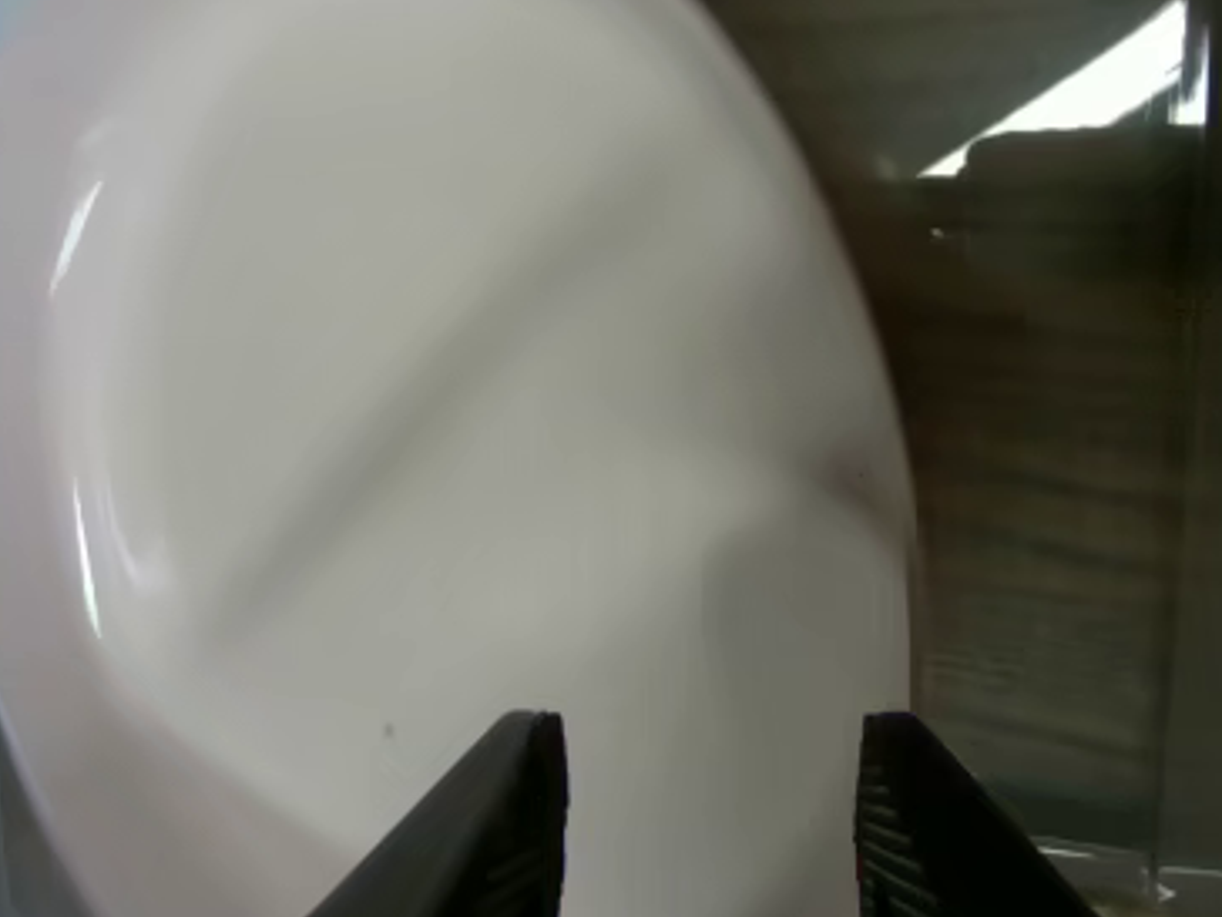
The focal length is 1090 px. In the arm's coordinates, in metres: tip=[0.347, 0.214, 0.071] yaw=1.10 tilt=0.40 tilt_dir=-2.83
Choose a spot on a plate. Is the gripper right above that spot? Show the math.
Plate: pixel (421, 445)
Spot straight below the gripper: (837, 538)
Gap right in the image ~ -0.070 m
Gap up in the image ~ 0.010 m
Image right, in the arm's axes = (cos(yaw), sin(yaw)) = (cos(1.10), sin(1.10)) = (0.454, 0.891)
Image up, in the arm's axes = (-sin(yaw), cos(yaw)) = (-0.891, 0.454)
Move = gap right * image right + gap up * image up = -0.070 * (0.454, 0.891) + 0.010 * (-0.891, 0.454) = (-0.041, -0.058) m
New position = tip + move = (0.347, 0.214) + (-0.041, -0.058) = (0.306, 0.156) m
Length of the move = sqrt((-0.041)**2 + (-0.058)**2) = 0.071 m
Lined up (within 0.02 m)? 0.071 >= 0.02, so no
